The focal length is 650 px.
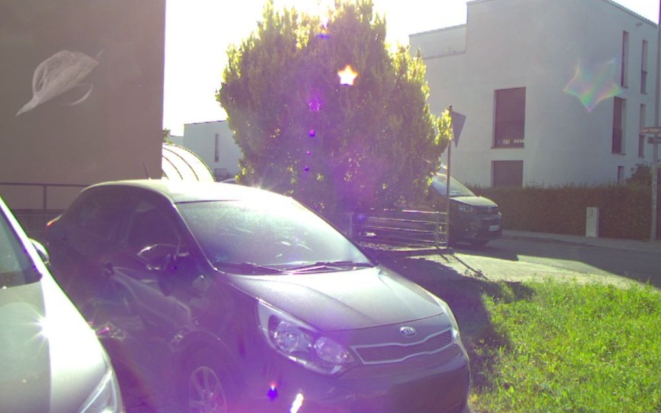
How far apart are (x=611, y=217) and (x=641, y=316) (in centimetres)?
1396

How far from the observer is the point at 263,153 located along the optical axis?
11435 millimetres

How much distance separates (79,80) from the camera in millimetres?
11490

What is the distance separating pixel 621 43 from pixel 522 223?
10306 millimetres

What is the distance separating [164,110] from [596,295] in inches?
329

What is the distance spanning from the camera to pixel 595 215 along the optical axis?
20.5 metres

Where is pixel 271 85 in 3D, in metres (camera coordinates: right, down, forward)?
(-1.08, -2.09, 11.49)

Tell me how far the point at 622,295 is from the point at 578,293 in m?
0.53

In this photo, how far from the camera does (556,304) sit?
26.8 feet

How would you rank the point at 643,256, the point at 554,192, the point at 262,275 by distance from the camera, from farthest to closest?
the point at 554,192 → the point at 643,256 → the point at 262,275

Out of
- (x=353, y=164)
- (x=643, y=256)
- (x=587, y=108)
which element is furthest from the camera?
(x=587, y=108)

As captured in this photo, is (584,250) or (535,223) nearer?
(584,250)

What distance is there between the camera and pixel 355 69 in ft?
38.0

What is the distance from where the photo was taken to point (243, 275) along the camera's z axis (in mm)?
3738

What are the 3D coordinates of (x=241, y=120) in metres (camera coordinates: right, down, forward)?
(-1.69, -1.57, 12.07)

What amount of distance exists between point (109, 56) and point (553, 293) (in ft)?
28.0

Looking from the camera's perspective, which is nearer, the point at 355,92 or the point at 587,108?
the point at 355,92

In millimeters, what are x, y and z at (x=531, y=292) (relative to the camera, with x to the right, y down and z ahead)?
(2677, 1107, 8783)

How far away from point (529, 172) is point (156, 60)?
17.7m

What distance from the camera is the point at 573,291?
874 centimetres

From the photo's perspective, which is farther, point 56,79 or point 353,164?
point 353,164

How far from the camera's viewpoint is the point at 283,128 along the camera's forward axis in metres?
11.3

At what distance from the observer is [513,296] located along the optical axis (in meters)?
8.40
